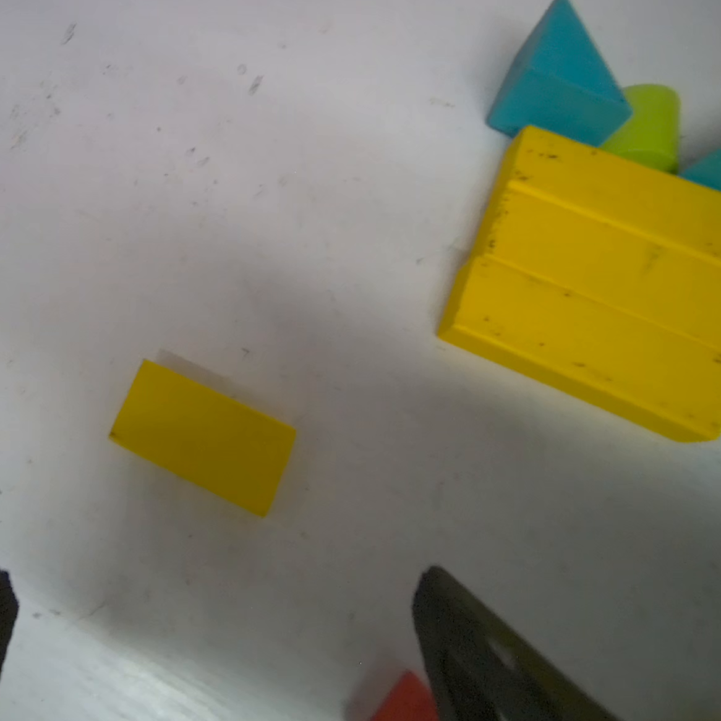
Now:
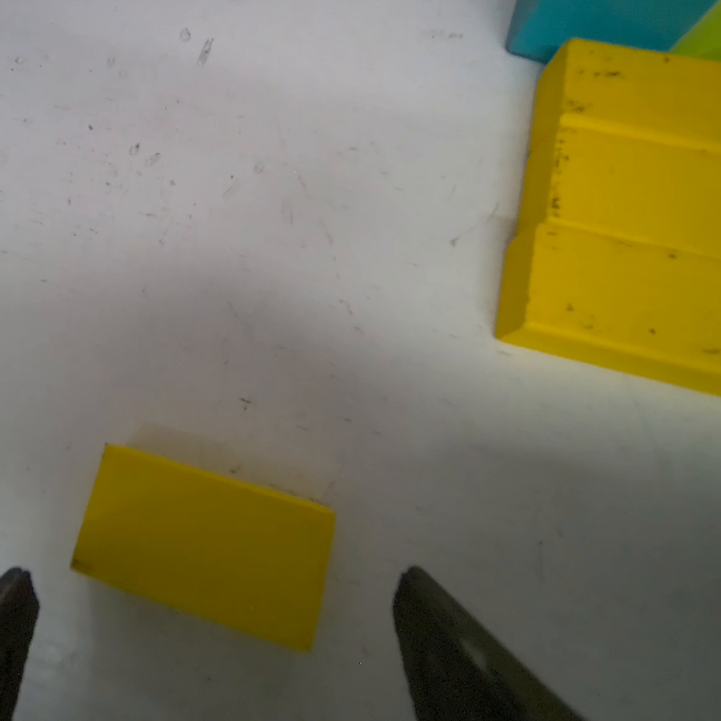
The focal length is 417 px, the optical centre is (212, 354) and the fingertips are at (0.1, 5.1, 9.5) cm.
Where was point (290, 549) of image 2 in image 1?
[263, 449]
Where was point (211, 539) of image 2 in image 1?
[210, 433]
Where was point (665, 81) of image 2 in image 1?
[590, 169]
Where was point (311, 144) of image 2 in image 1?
[325, 170]
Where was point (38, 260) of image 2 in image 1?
[106, 222]
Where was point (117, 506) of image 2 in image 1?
[147, 402]
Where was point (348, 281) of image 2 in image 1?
[335, 277]
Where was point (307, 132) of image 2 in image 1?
[323, 160]
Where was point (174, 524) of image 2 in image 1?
[186, 419]
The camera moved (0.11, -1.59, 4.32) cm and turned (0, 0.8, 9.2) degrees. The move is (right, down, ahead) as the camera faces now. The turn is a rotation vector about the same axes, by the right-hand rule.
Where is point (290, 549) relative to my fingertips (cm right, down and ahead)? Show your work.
Same point in image 1: (263, 449)
Lens distortion: small
Corrected for the turn = (263, 449) rotated by (0, -0.8, -9.2) degrees = (272, 440)
Shift in y = 440 - 549 = -109 px
Pixels from centre = 440 - 354 = 86 px
Depth = (focal length · move down - pixels from centre · move ahead) / shift = (417 · (-1.59) - 86 · 4.32) / (-109) = (-663.03 - 371.52) / (-109) = -1034.55 / (-109) = 9.5 cm
Right of the camera ≈ 1.8 cm
Down from the camera ≈ 4.2 cm
Offset = (right, down, depth) - fingertips = (1.8, 4.2, 9.5) - (0.1, 5.1, 9.5) = (1.7, -0.9, 0.0) cm
Between the fingers? yes
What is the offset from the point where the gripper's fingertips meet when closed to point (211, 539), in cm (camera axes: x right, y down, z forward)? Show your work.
Same point in image 1: (210, 433)
Lens distortion: small
Corrected for the turn = (210, 433) rotated by (0, -0.8, -9.2) degrees = (217, 433)
Shift in y = 433 - 539 = -106 px
Pixels from centre = 433 - 354 = 79 px
Depth = (focal length · move down - pixels from centre · move ahead) / shift = (417 · (-1.59) - 79 · 4.32) / (-106) = (-663.03 - 341.28) / (-106) = -1004.31 / (-106) = 9.5 cm
Right of the camera ≈ 0.0 cm
Down from the camera ≈ 3.9 cm
Offset = (right, down, depth) - fingertips = (0.0, 3.9, 9.5) - (0.1, 5.1, 9.5) = (-0.1, -1.2, 0.0) cm
Between the fingers? maybe
